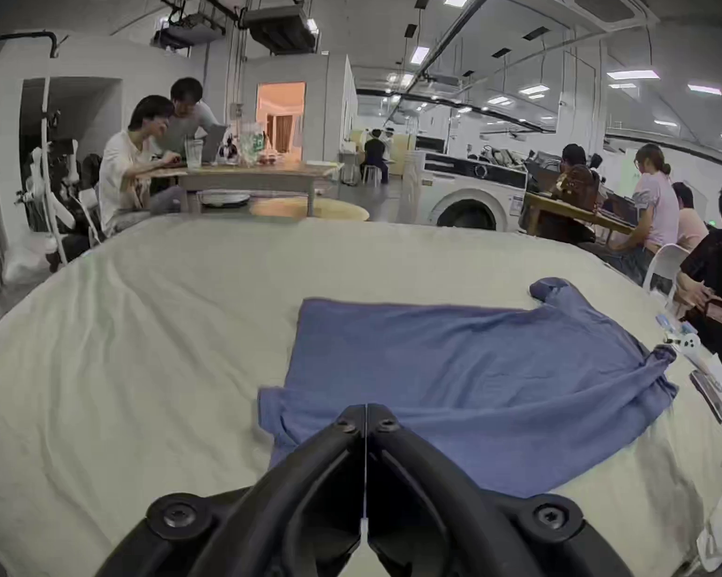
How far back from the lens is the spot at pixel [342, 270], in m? About 0.551 m
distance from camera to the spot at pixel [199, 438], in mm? About 199 mm
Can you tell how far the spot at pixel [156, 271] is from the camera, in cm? About 46.9 cm
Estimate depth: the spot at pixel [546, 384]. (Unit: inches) About 11.3 in
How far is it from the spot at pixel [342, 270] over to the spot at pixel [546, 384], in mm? About 424 mm
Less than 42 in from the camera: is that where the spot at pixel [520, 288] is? Yes
